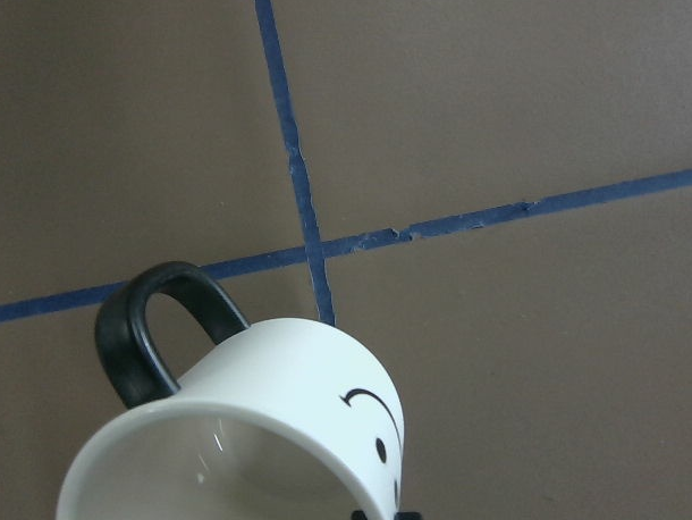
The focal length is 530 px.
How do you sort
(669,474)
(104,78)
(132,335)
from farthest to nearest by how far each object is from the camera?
(104,78) → (669,474) → (132,335)

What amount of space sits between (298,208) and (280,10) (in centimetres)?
11.8

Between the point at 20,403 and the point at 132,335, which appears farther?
the point at 20,403

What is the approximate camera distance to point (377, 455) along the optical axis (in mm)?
146

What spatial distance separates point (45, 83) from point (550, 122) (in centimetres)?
29.9

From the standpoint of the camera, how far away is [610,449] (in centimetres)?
29.1

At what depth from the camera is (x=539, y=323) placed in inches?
11.69

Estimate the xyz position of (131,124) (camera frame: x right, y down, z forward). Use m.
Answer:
(-0.127, -0.080, 0.313)

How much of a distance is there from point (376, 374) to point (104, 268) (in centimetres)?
20.1

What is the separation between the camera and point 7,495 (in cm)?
30.4

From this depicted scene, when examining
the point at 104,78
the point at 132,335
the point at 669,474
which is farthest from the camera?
the point at 104,78

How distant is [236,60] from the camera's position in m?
0.312

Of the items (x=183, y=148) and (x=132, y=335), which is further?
(x=183, y=148)

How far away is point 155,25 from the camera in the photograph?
31.5cm

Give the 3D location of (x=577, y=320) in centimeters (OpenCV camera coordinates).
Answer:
(13.1, 3.4, 29.6)

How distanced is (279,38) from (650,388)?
0.292 meters

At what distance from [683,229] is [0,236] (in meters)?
0.396

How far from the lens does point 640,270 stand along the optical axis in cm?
29.6

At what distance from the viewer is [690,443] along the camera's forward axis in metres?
0.289

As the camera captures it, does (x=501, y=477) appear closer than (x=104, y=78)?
Yes

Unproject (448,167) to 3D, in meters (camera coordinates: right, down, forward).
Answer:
(0.059, -0.053, 0.303)

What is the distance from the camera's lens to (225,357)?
157mm

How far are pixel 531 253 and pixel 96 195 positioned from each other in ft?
0.837
